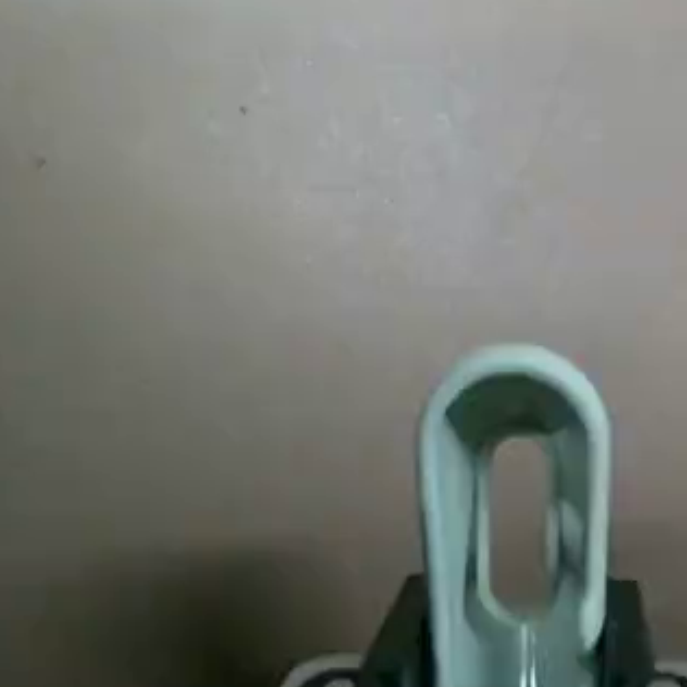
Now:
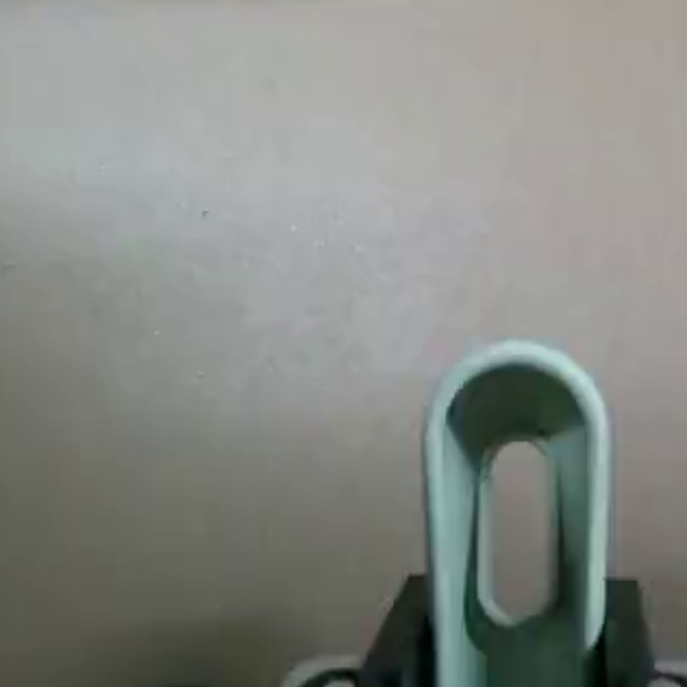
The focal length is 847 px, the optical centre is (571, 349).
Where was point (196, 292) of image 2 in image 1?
[234, 195]
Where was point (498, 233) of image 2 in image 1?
[553, 142]
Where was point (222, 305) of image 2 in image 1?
[261, 210]
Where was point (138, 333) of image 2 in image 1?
[174, 237]
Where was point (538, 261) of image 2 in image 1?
[594, 175]
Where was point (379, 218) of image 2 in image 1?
[426, 121]
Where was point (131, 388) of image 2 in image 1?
[169, 294]
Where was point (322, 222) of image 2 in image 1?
[366, 124]
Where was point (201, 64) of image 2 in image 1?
out of view
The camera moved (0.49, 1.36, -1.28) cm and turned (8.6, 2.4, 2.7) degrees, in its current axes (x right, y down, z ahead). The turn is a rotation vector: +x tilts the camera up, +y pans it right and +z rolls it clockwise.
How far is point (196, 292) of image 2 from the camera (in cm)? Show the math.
Same point in image 1: (234, 195)
Lens distortion: small
With the camera's turn undone = (234, 195) rotated by (-8.6, -2.4, -2.7) degrees = (193, 339)
Shift in y = 339 − 292 = 47 px
Pixels from centre = 339 − 349 = -10 px
Depth = (focal length × move down − pixels from centre × move ahead) / shift = (847 × 1.36 − (-10) × (-1.28)) / 47 = (1151.92 − 12.8) / 47 = 1139.12 / 47 = 24.2 cm
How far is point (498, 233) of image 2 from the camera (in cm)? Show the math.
Same point in image 1: (553, 142)
Lens distortion: small
With the camera's turn undone = (553, 142) rotated by (-8.6, -2.4, -2.7) degrees = (512, 274)
Shift in y = 274 − 233 = 41 px
Pixels from centre = 274 − 349 = -75 px
Depth = (focal length × move down − pixels from centre × move ahead) / shift = (847 × 1.36 − (-75) × (-1.28)) / 41 = (1151.92 − 96) / 41 = 1055.92 / 41 = 25.8 cm
